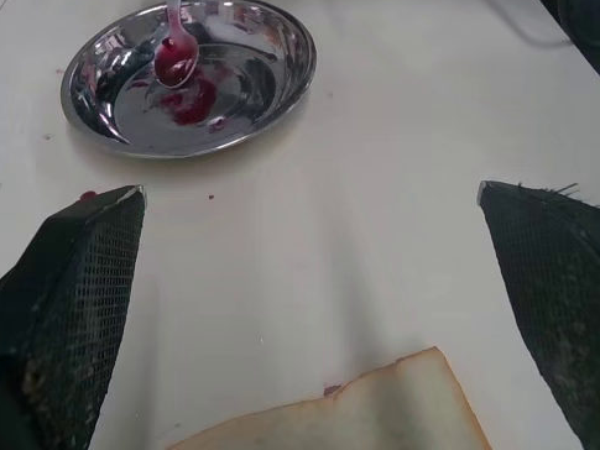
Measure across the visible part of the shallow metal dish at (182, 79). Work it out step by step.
Actual size ≈ 13.7 cm
Endpoints: (63, 106), (315, 50)
Apparent size = √((315 - 63)² + (106 - 50)²) = 258 px
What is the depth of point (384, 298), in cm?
19.2
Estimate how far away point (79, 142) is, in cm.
27.4
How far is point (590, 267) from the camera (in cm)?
6.8
